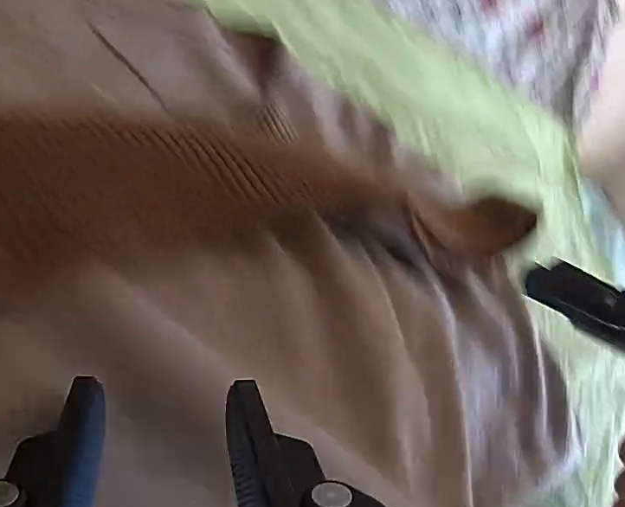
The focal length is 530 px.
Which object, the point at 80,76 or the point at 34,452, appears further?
the point at 80,76

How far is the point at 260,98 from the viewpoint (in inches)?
11.89

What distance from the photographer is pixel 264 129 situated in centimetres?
29.6

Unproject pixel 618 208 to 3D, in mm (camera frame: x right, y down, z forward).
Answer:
(1176, -162, 1790)

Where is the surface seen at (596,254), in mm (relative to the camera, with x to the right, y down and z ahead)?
(471, 1, 791)

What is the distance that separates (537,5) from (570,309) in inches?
22.75

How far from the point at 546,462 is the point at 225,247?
25.9cm

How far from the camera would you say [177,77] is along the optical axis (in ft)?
0.845

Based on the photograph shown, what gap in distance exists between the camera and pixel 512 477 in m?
0.285

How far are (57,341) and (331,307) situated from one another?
4.28 inches

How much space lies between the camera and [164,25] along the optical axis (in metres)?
0.259

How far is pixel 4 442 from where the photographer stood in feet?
0.364

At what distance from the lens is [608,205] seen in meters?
1.803

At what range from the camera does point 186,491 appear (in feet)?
0.450

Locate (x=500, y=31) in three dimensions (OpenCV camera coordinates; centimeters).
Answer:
(27.2, -29.2, 66.0)

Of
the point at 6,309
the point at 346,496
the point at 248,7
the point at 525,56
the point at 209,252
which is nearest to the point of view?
the point at 346,496

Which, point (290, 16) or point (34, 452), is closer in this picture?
point (34, 452)

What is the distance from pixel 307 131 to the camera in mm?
323

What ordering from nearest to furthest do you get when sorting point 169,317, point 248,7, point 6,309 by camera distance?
1. point 6,309
2. point 169,317
3. point 248,7

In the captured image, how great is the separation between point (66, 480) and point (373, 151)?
0.328 meters

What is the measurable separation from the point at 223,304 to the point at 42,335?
65 mm

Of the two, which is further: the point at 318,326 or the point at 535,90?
the point at 535,90

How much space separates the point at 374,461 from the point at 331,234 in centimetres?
9.5
